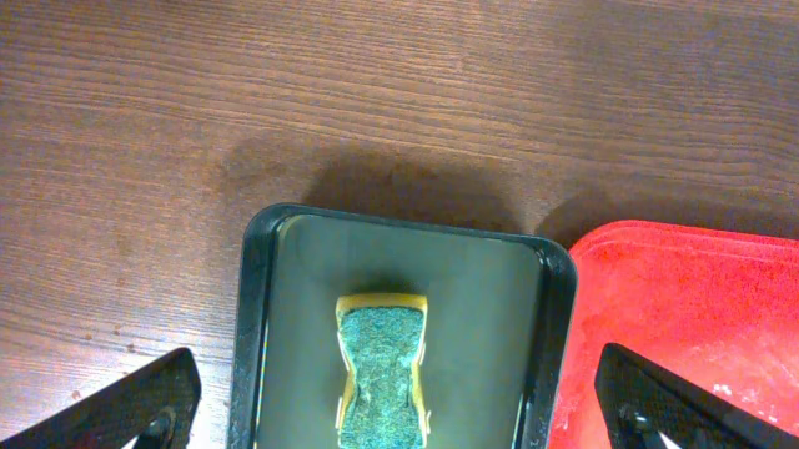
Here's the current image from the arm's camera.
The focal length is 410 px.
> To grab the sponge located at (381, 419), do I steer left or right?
left
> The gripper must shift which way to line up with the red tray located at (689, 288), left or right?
right
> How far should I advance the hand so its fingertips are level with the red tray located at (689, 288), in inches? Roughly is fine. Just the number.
6
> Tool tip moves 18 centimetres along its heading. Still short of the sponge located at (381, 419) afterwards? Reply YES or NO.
NO.
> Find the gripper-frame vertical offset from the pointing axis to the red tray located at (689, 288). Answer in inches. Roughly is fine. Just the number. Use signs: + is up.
-3
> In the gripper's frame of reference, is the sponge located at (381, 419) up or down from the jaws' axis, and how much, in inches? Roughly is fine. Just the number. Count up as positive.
-6
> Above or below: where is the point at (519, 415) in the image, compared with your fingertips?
Below.
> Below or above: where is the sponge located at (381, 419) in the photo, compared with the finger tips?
Below.
